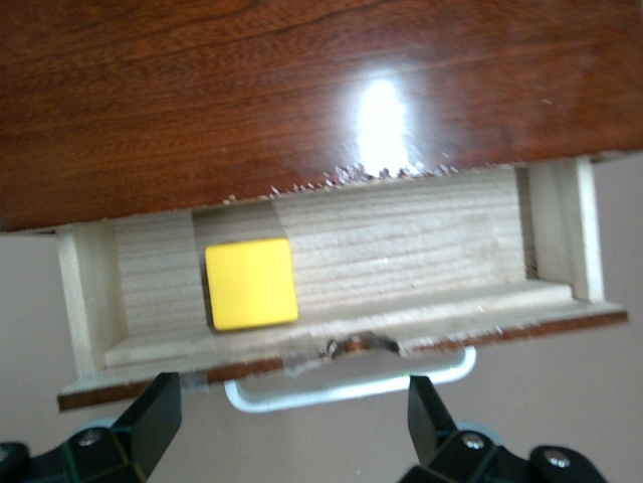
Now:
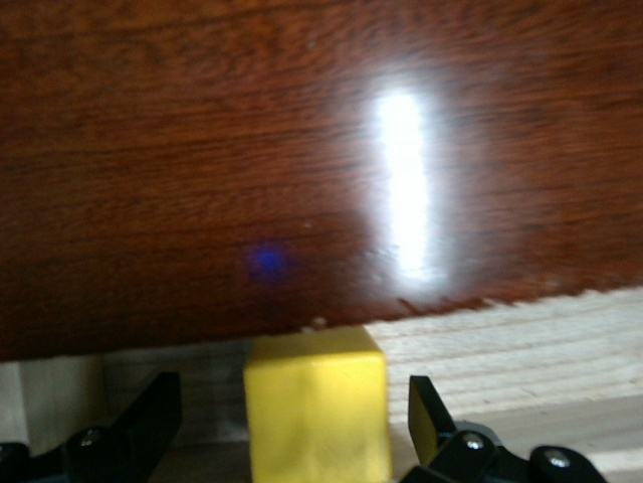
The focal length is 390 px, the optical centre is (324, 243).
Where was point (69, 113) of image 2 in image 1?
[106, 101]
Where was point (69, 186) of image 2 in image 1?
[107, 136]
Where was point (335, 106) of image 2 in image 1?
[234, 91]
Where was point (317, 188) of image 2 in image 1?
[228, 131]
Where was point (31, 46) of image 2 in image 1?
[87, 71]
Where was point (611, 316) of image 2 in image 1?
[463, 231]
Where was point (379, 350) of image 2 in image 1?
[285, 238]
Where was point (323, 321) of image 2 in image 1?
[233, 197]
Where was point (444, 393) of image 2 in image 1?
[349, 287]
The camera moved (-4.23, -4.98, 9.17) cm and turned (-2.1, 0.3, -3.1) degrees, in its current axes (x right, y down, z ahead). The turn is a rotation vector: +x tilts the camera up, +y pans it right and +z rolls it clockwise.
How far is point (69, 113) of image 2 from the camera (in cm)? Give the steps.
Same point in image 1: (106, 101)
Lens distortion: small
Without the rotation = (106, 101) rotated by (2.1, -0.3, 3.1) degrees = (109, 72)
Shift in y = 72 - 113 = -41 px
Pixels from centre = 72 - 243 = -171 px
Depth = (focal length * move down - pixels from centre * move ahead) / shift = (390 * (-4.98) - (-171) * 9.17) / (-41) = (-1942.2 - (-1568.07)) / (-41) = -374.13 / (-41) = 9.1 cm
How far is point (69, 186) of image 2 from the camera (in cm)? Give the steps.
Same point in image 1: (107, 136)
Lens distortion: small
Without the rotation = (107, 136) rotated by (2.1, -0.3, 3.1) degrees = (108, 108)
Shift in y = 108 - 186 = -78 px
Pixels from centre = 108 - 243 = -135 px
Depth = (focal length * move down - pixels from centre * move ahead) / shift = (390 * (-4.98) - (-135) * 9.17) / (-78) = (-1942.2 - (-1237.95)) / (-78) = -704.25 / (-78) = 9.0 cm
